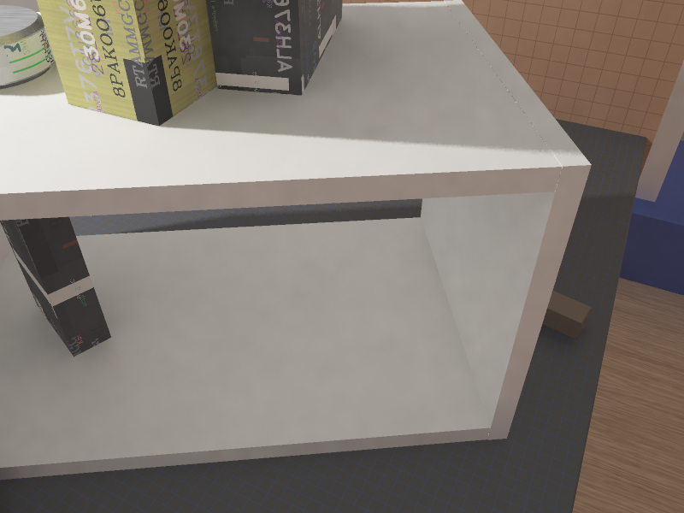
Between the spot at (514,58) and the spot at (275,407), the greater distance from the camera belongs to the spot at (514,58).
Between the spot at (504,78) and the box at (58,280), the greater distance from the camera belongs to the box at (58,280).
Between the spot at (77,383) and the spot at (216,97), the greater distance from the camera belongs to the spot at (77,383).
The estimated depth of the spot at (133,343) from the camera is fifty-nine centimetres.
